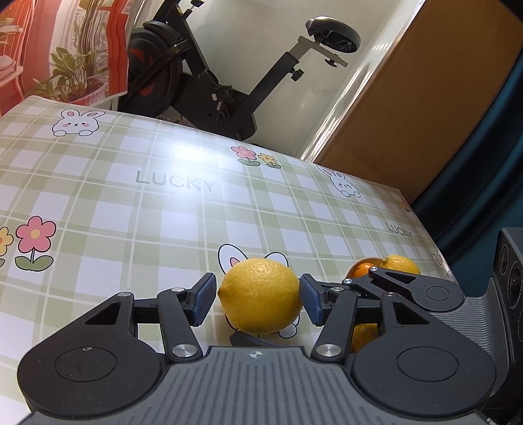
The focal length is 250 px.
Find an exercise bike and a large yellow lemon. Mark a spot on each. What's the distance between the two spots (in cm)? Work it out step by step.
Exercise bike: at (215, 108), depth ≈ 89.1 cm
Large yellow lemon: at (258, 294), depth ≈ 14.0 cm
Gap in the image plane ≈ 51.7 cm
Depth gap = 89.1 − 14.0 = 75.1 cm
Total distance = √(gap in the image plane² + depth gap²) = √(51.7² + 75.1²) = 91.2 cm
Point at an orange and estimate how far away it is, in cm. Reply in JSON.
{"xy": [360, 269], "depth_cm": 24.3}
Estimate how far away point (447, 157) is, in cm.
50.6
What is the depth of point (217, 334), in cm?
16.6
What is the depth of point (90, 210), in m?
0.184
